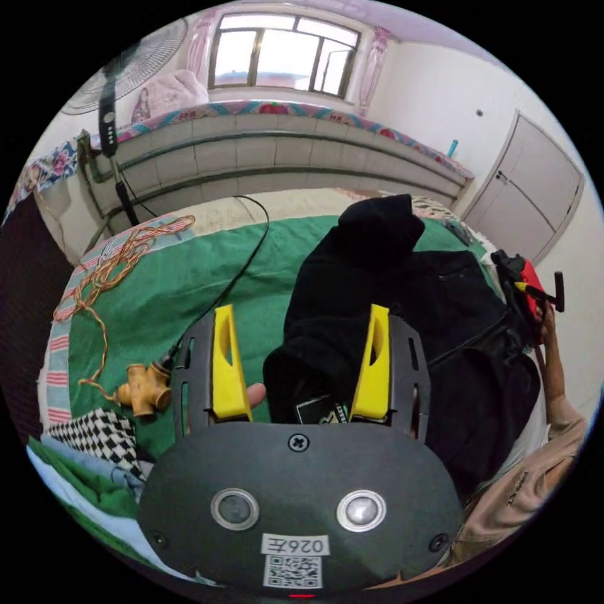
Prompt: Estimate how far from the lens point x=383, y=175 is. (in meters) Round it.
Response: About 1.24 m.

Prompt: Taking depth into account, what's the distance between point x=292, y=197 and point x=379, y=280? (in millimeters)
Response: It comes to 460 mm.

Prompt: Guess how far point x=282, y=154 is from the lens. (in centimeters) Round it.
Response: It's roughly 88 cm from the lens.

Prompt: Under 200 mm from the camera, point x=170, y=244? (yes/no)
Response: no

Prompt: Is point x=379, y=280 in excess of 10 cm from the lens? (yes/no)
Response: yes

